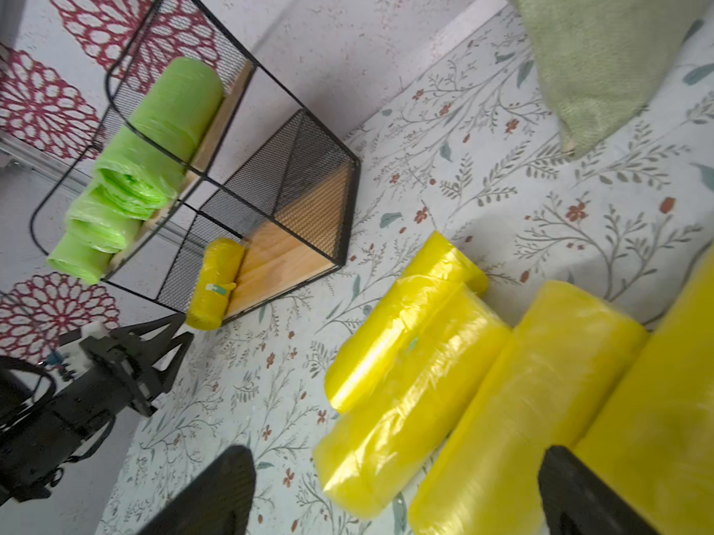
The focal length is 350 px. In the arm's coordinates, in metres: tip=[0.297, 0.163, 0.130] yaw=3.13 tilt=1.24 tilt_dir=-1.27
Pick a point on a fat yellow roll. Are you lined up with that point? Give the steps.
Fat yellow roll: pixel (439, 269)
Going straight down, the gripper lands at: (527, 498)
Gap right in the image ≈ -0.029 m
Gap up in the image ≈ 0.123 m
Image right, in the arm's axes = (cos(yaw), sin(yaw)) = (cos(3.13), sin(3.13)) = (-1.000, 0.012)
Image up, in the arm's axes = (-sin(yaw), cos(yaw)) = (-0.012, -1.000)
Move = gap right * image right + gap up * image up = -0.029 * (-1.000, 0.012) + 0.123 * (-0.012, -1.000) = (0.028, -0.123) m
Target = tip + move = (0.297, 0.163) + (0.028, -0.123) = (0.325, 0.040) m
Distance to move = sqrt(0.028^2 + (-0.123)^2) = 0.126 m
Lined up (within 0.02 m)? 0.126 >= 0.02, so no
